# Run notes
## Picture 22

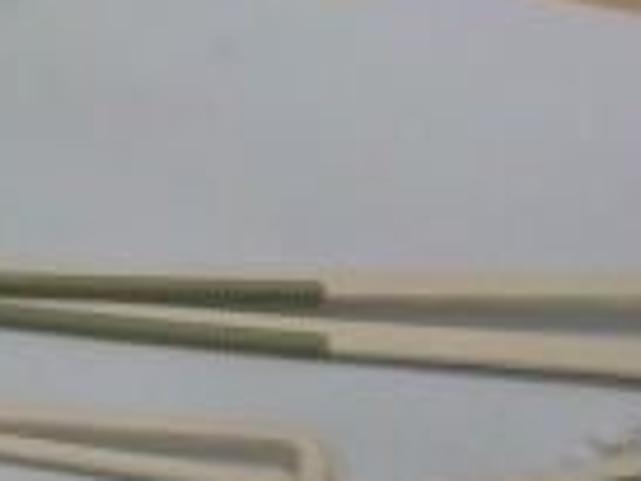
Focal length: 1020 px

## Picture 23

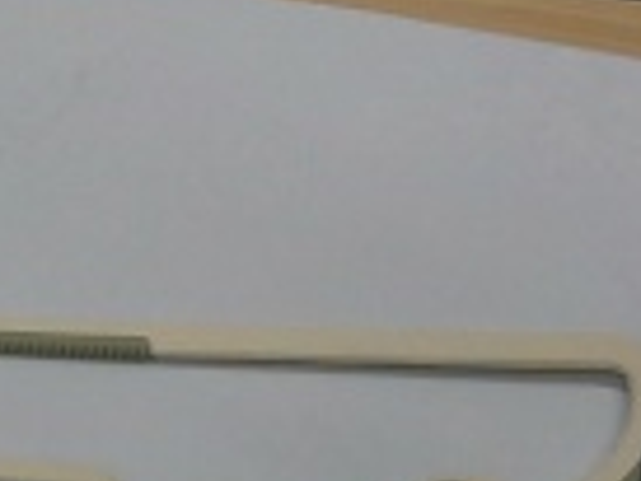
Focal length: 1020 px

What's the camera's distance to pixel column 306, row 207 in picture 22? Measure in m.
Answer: 0.328 m
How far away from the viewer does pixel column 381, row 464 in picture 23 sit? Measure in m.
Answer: 0.249 m
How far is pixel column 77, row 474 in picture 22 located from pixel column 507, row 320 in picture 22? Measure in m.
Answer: 0.124 m
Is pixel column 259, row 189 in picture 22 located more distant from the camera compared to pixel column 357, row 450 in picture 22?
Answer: Yep
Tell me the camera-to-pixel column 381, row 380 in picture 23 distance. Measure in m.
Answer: 0.274 m
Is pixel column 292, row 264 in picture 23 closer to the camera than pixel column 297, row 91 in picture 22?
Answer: Yep
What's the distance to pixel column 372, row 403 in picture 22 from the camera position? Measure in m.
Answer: 0.263 m
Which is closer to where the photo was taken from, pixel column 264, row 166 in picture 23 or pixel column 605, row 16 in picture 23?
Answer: Pixel column 264, row 166 in picture 23
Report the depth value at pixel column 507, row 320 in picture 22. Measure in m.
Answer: 0.290 m
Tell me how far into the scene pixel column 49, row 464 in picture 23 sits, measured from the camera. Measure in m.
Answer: 0.243 m
